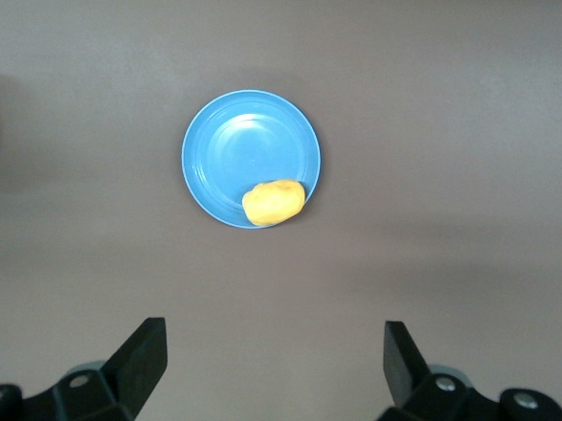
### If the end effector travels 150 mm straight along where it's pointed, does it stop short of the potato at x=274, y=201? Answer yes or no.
Yes.

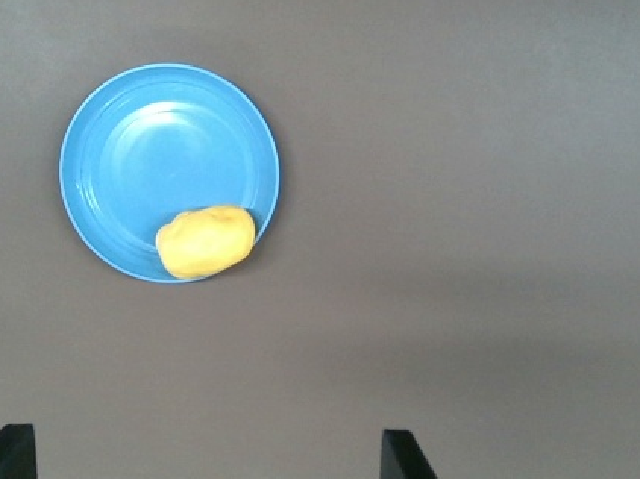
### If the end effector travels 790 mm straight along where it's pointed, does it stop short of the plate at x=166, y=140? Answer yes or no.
No.

